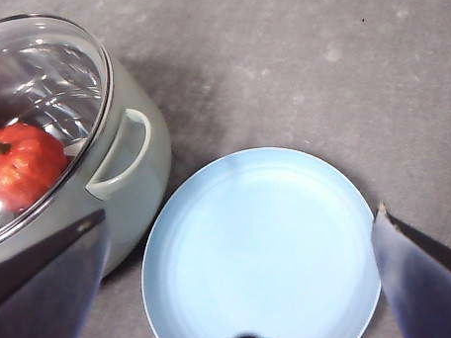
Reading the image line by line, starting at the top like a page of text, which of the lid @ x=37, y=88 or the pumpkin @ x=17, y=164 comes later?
The pumpkin
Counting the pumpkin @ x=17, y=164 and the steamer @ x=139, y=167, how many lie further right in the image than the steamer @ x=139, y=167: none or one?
None
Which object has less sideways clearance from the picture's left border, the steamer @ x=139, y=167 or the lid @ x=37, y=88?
The lid
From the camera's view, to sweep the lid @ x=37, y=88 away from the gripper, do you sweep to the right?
No
